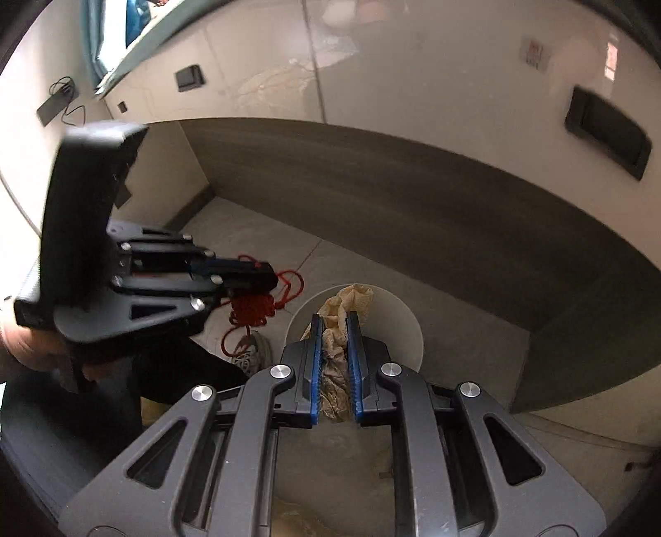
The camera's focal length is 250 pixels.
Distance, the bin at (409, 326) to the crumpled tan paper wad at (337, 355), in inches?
14.5 in.
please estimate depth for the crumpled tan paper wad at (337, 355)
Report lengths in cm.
11.2 cm.
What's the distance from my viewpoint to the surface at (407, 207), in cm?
55.4 cm.
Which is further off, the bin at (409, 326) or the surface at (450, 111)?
The bin at (409, 326).
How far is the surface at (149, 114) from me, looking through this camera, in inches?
14.5 in.
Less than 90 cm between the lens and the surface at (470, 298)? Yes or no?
Yes.
